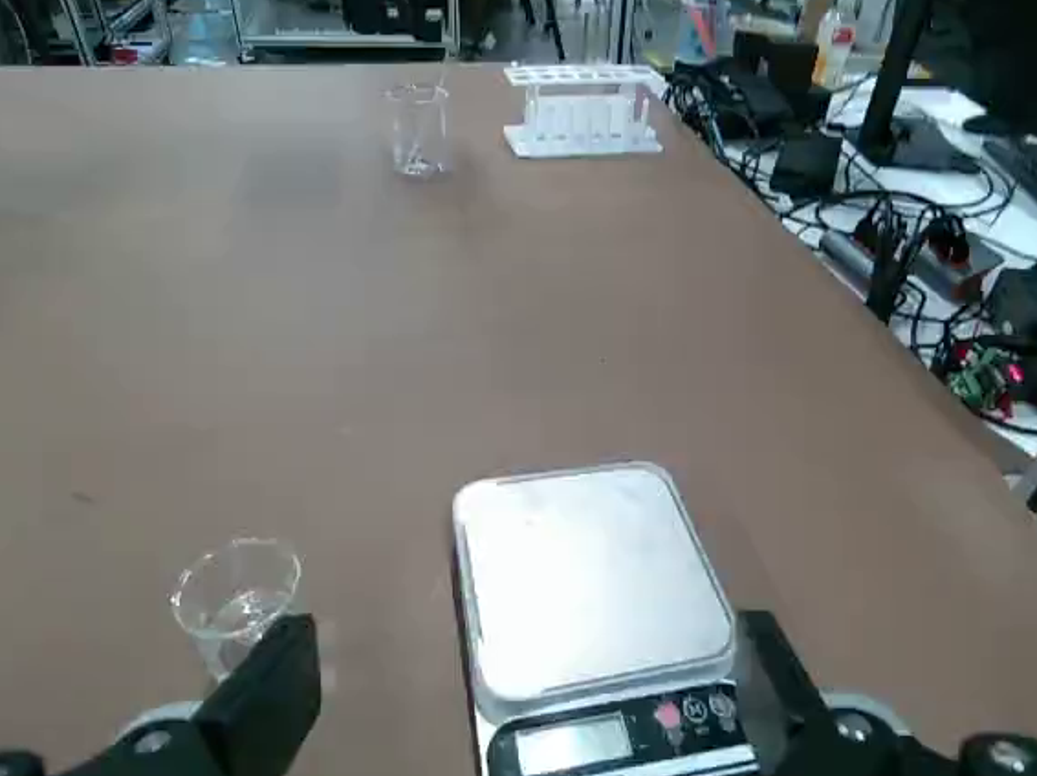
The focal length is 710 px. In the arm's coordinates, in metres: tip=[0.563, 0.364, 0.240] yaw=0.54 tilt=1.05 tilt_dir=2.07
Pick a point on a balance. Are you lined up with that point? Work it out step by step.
Balance: at (596, 614)
Spot straight below the gripper: below the picture
Error right in the picture ≈ 0.035 m
Error up in the picture ≈ 0.135 m
Picture right, in the arm's axes = (cos(yaw), sin(yaw)) = (cos(0.54), sin(0.54)) = (0.858, 0.514)
Picture up, in the arm's axes = (-sin(yaw), cos(yaw)) = (-0.514, 0.858)
Move = error right × picture right + error up × picture up = 0.035 × (0.858, 0.514) + 0.135 × (-0.514, 0.858) = (-0.039, 0.134) m
Goal = tip + move = (0.563, 0.364) + (-0.039, 0.134) = (0.524, 0.498) m
Length of the move = √((-0.039)² + 0.134²) = 0.140 m
Lined up (within 0.02 m)? 0.140 ≥ 0.02, so no
